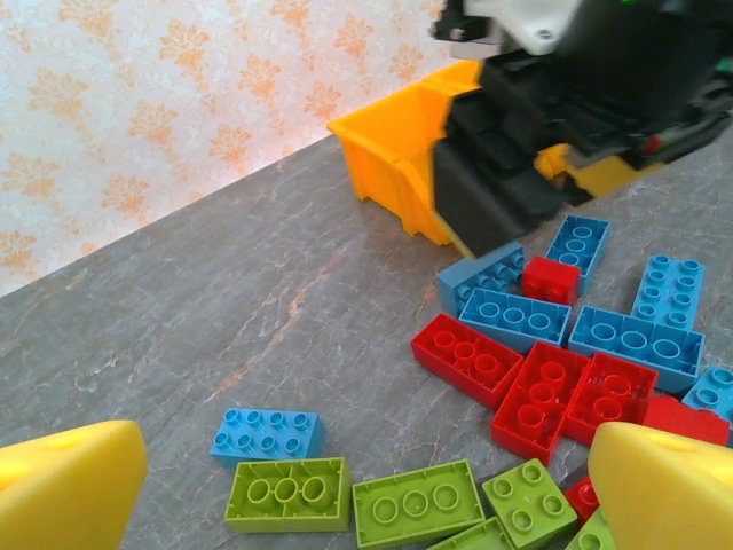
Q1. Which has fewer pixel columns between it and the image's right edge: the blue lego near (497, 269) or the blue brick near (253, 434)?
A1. the blue lego

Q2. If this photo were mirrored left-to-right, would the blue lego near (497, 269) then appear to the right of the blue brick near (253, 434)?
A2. no

